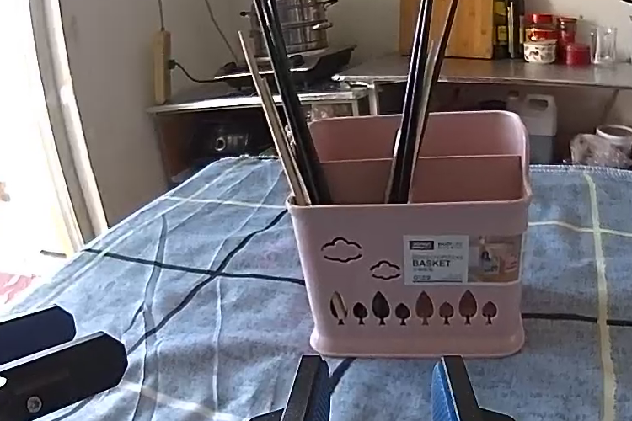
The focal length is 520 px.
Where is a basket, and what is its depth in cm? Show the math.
Pixel: (424, 275)
Opposite edges: (296, 236), (524, 233)
Size in pixels = sqrt((524 - 296)**2 + (236 - 233)**2) = 228 px
Physical size ~ 13.5 cm
Distance = focal length * physical size / size in pixels = 520 * 13.5 / 228 = 30.8 cm
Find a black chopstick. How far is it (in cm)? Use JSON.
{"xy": [312, 173], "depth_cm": 32.8}
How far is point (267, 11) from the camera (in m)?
0.302
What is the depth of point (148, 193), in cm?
154.9
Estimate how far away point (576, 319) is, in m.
0.349
